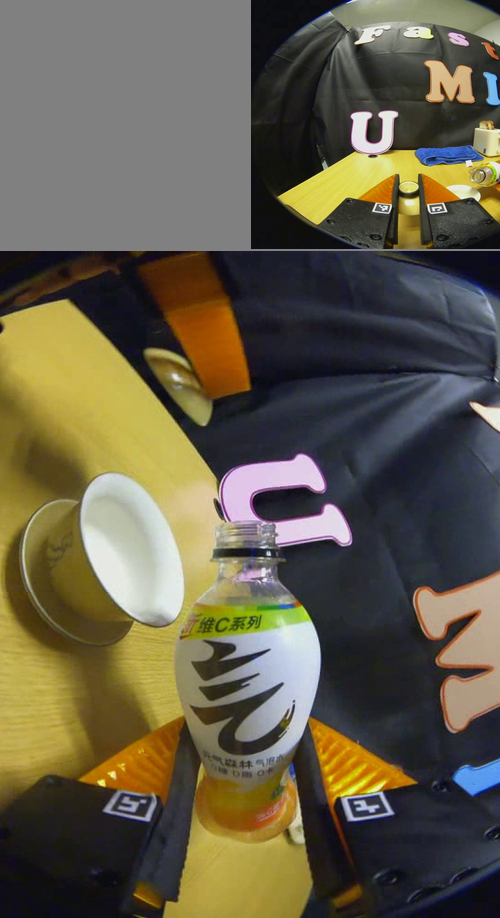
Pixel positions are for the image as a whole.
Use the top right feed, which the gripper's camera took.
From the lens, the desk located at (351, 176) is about 351 millimeters away.
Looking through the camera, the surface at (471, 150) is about 443 millimeters away.
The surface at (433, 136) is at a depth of 661 millimeters.
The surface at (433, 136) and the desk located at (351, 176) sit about 586 millimeters from each other.
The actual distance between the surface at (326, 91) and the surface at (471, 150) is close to 1037 millimeters.
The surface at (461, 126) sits 596 millimeters from the camera.
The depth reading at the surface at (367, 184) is 297 millimeters.
